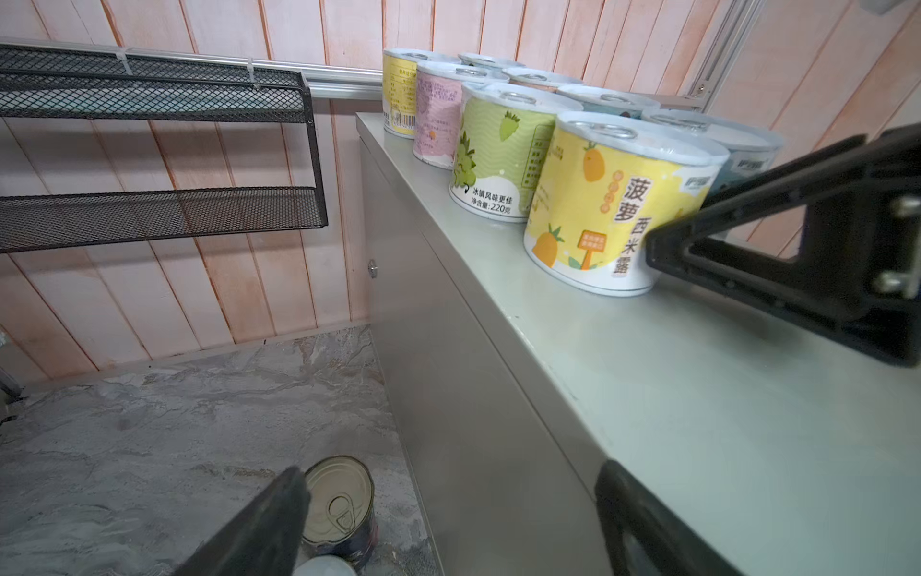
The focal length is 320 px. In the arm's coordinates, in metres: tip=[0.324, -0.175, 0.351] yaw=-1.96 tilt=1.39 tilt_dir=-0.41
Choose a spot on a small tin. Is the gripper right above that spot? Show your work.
Small tin: at (439, 94)
Going straight down, the gripper lands at: (448, 484)
Gap right in the picture ≈ -0.010 m
Gap up in the picture ≈ 0.234 m
Picture right, in the arm's axes = (cos(yaw), sin(yaw)) = (cos(-1.96), sin(-1.96)) = (-0.379, -0.925)
Picture up, in the arm's axes = (-sin(yaw), cos(yaw)) = (0.925, -0.379)
Move = gap right · picture right + gap up · picture up = -0.010 · (-0.379, -0.925) + 0.234 · (0.925, -0.379) = (0.220, -0.079) m
Goal = tip + move = (0.324, -0.175) + (0.220, -0.079) = (0.544, -0.254) m
Distance to move = √(0.220² + (-0.079)²) = 0.234 m
Lined up (within 0.02 m)? 0.234 ≥ 0.02, so no
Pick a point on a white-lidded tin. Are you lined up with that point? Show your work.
White-lidded tin: at (606, 101)
Going straight down, the gripper lands at: (448, 484)
Gap right in the picture ≈ 0.105 m
Gap up in the picture ≈ 0.208 m
Picture right, in the arm's axes = (cos(yaw), sin(yaw)) = (cos(-1.96), sin(-1.96)) = (-0.379, -0.925)
Picture up, in the arm's axes = (-sin(yaw), cos(yaw)) = (0.925, -0.379)
Move = gap right · picture right + gap up · picture up = 0.105 · (-0.379, -0.925) + 0.208 · (0.925, -0.379) = (0.153, -0.176) m
Goal = tip + move = (0.324, -0.175) + (0.153, -0.176) = (0.477, -0.351) m
Distance to move = √(0.153² + (-0.176)²) = 0.233 m
Lined up (within 0.02 m)? 0.233 ≥ 0.02, so no
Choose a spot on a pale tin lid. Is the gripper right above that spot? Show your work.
Pale tin lid: at (644, 138)
Going straight down, the gripper lands at: (448, 484)
Gap right in the picture ≈ 0.077 m
Gap up in the picture ≈ 0.100 m
Picture right, in the arm's axes = (cos(yaw), sin(yaw)) = (cos(-1.96), sin(-1.96)) = (-0.379, -0.925)
Picture up, in the arm's axes = (-sin(yaw), cos(yaw)) = (0.925, -0.379)
Move = gap right · picture right + gap up · picture up = 0.077 · (-0.379, -0.925) + 0.100 · (0.925, -0.379) = (0.063, -0.109) m
Goal = tip + move = (0.324, -0.175) + (0.063, -0.109) = (0.387, -0.284) m
Distance to move = √(0.063² + (-0.109)²) = 0.126 m
Lined up (within 0.02 m)? 0.126 ≥ 0.02, so no
